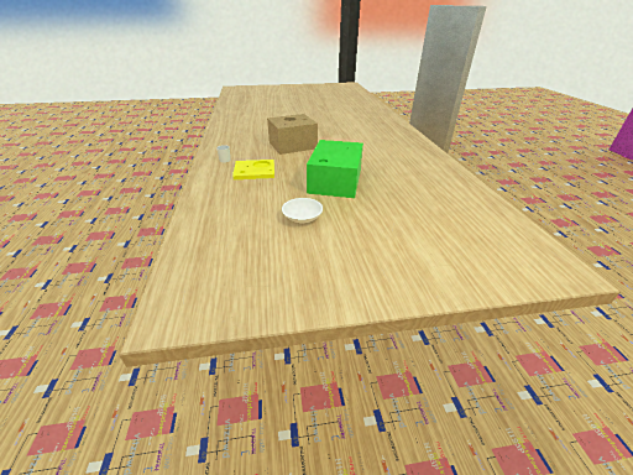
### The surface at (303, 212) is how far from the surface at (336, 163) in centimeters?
13 cm

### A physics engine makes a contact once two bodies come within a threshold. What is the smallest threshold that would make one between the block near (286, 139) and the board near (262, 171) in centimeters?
6 cm

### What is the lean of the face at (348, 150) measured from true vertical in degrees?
90°

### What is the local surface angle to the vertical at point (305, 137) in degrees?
0°

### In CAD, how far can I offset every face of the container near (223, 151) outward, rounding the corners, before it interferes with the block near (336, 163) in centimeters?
25 cm

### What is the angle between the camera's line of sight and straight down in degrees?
53°

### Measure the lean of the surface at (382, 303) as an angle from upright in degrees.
90°

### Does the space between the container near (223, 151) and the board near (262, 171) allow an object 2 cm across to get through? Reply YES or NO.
YES

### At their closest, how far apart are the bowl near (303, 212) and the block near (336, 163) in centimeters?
6 cm

